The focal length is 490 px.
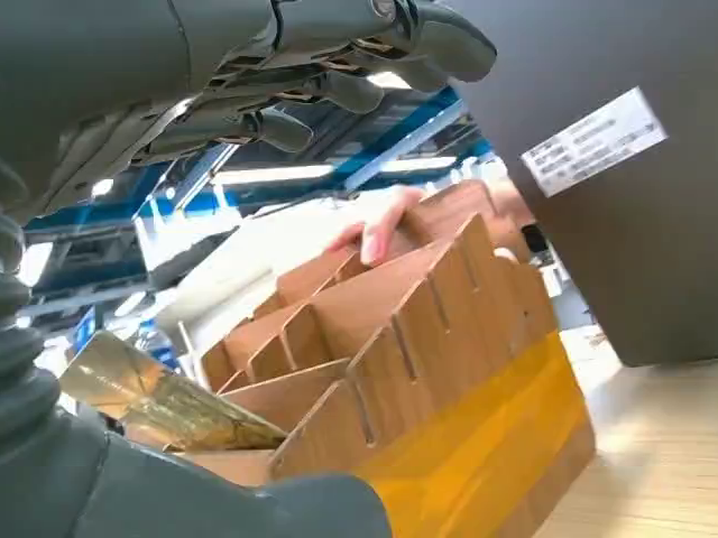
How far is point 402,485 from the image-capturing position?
140 millimetres

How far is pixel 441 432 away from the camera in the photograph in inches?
6.07

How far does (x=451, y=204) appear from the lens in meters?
0.240

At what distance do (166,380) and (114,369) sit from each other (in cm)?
1.7

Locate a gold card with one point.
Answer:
[154,399]

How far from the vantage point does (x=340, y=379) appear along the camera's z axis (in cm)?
13.7

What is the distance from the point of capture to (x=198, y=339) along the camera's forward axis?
1.079 m

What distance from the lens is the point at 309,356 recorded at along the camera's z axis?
0.826ft

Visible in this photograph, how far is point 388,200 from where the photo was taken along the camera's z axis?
0.888 ft

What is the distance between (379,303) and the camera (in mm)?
230

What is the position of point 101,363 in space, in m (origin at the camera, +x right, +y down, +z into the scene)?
(-0.076, 0.028, 0.144)

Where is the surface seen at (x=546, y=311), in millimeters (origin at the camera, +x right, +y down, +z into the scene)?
(83, 19, 211)
